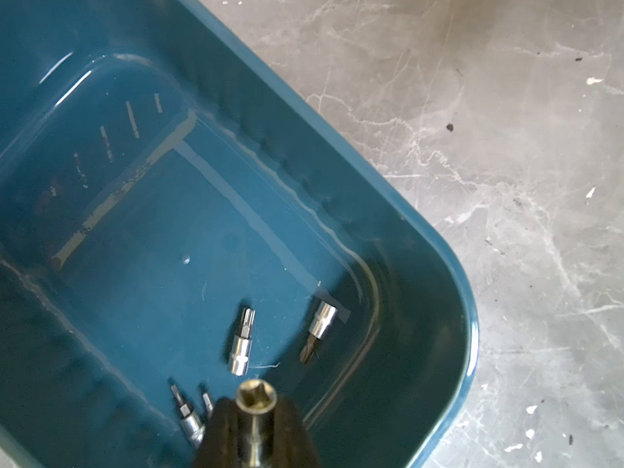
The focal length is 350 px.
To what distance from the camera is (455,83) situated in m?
0.23

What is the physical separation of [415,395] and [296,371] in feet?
0.21

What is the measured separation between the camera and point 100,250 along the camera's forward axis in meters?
0.17

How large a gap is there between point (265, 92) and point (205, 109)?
6.4 centimetres

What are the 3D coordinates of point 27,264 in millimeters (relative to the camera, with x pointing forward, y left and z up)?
(163, 154, -16)

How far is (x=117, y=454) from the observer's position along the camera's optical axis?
14.2 centimetres

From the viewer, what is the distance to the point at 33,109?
0.529 feet

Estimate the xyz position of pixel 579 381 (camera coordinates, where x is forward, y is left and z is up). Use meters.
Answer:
(0.246, -0.158, -0.083)

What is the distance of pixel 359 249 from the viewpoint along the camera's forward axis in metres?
0.20

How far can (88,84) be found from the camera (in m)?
0.17

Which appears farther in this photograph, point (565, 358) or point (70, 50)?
point (565, 358)

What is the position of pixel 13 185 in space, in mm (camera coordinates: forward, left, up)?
(162, 163, 25)

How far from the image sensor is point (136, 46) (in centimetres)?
17.5

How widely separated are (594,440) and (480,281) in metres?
0.11

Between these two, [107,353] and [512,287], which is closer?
[107,353]

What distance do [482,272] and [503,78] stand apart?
0.12 meters

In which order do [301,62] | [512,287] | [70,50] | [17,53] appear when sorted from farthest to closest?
[512,287]
[301,62]
[70,50]
[17,53]

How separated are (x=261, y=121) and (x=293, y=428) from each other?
127mm

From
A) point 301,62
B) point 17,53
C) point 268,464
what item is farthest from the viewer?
point 301,62

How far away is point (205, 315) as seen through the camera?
0.617ft

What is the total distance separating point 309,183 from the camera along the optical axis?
0.19 meters

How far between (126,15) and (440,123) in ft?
0.62
